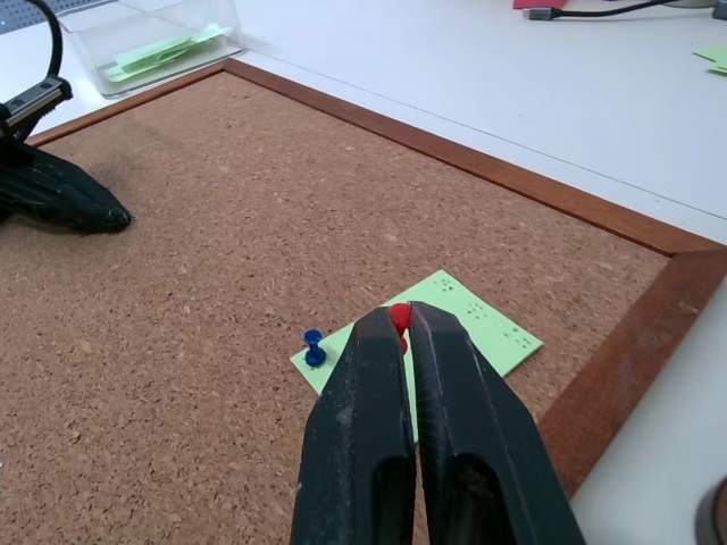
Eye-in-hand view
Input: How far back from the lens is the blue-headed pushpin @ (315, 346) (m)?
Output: About 0.152 m from the camera.
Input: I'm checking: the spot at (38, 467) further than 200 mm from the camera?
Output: nope
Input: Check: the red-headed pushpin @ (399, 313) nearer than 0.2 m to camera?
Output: yep
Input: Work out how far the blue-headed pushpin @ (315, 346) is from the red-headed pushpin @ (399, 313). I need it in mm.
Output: It's about 65 mm.
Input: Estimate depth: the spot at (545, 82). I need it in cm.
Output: The camera is 31.6 cm from the spot at (545, 82).
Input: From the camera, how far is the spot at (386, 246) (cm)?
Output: Close to 19.9 cm.
